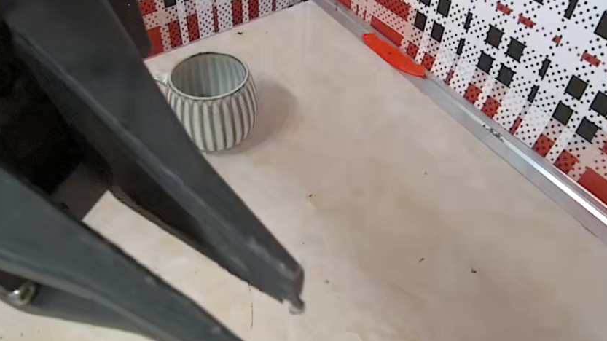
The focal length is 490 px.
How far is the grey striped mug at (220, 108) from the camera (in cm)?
54.4
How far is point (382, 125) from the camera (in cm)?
58.5
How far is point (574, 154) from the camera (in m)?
0.551
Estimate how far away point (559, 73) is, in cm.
52.8
